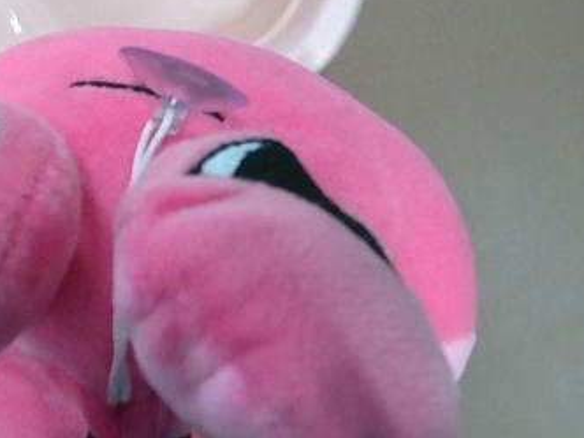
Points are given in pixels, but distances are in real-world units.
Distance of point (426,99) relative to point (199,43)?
about 0.307 metres
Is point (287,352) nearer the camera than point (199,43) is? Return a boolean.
true
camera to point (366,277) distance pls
about 0.092 metres
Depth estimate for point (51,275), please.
about 0.104 metres
